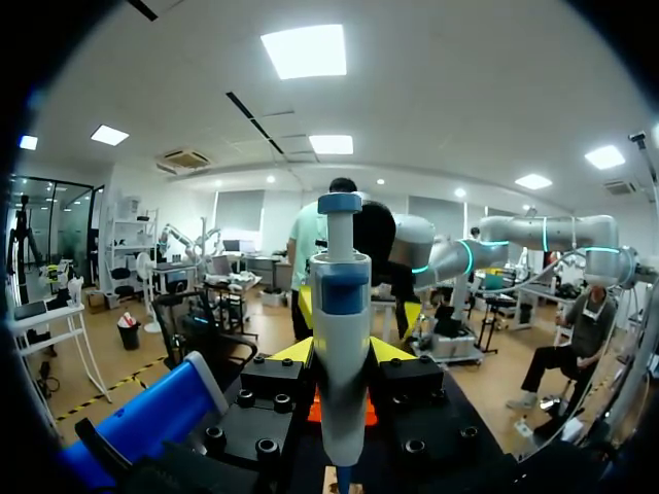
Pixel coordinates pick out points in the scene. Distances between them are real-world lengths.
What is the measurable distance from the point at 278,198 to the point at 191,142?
3088 mm

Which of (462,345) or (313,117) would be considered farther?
(313,117)

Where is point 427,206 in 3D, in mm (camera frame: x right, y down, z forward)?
(2250, -1316, 5185)

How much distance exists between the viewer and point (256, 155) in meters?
3.306

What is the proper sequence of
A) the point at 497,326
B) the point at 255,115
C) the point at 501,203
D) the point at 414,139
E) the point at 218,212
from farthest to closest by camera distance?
the point at 218,212 > the point at 501,203 > the point at 497,326 > the point at 414,139 > the point at 255,115

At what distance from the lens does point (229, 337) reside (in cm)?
120.3

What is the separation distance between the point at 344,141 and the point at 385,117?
79.9cm

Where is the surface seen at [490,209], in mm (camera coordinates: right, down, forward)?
(4279, -1373, 5042)

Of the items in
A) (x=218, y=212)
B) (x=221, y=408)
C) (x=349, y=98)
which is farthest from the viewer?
(x=218, y=212)

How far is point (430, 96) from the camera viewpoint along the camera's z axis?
1.534 metres

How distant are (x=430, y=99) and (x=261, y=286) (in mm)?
5031

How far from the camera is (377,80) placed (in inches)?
56.96

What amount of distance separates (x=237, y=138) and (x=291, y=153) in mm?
1006

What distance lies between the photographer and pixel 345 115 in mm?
2124

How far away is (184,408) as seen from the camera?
6.05 inches

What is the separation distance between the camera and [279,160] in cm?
355.1

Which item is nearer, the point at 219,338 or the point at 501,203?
the point at 219,338

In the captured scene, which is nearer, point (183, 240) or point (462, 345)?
point (462, 345)

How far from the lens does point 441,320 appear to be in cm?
205.2

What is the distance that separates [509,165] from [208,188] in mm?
6709

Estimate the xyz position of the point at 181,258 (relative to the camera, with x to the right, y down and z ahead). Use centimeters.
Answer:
(-257.5, 1.9, 288.6)

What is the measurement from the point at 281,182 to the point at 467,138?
3885mm

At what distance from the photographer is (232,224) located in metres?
5.515
